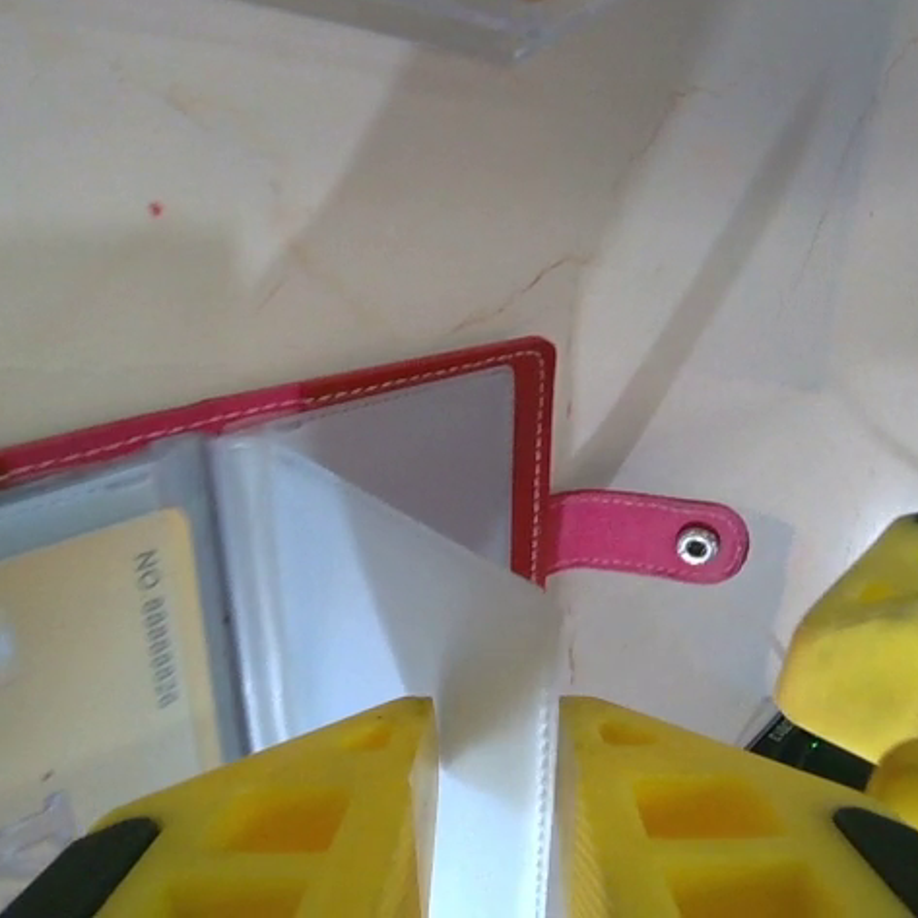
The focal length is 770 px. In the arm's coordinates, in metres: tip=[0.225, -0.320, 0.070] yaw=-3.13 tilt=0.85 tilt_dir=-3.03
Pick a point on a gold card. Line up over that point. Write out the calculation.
Gold card: pixel (35, 666)
Where the gripper would land: (495, 735)
Error right in the picture ~ -0.036 m
Error up in the picture ~ 0.010 m
Picture right, in the arm's axes = (cos(yaw), sin(yaw)) = (cos(-3.13), sin(-3.13)) = (-1.000, -0.012)
Picture up, in the arm's axes = (-sin(yaw), cos(yaw)) = (0.012, -1.000)
Move = error right * picture right + error up * picture up = -0.036 * (-1.000, -0.012) + 0.010 * (0.012, -1.000) = (0.036, -0.010) m
New position = tip + move = (0.225, -0.320) + (0.036, -0.010) = (0.261, -0.330) m
Distance to move = sqrt(0.036**2 + (-0.010)**2) = 0.037 m
Lined up to begin with (within 0.02 m)? 0.037 >= 0.02, so no
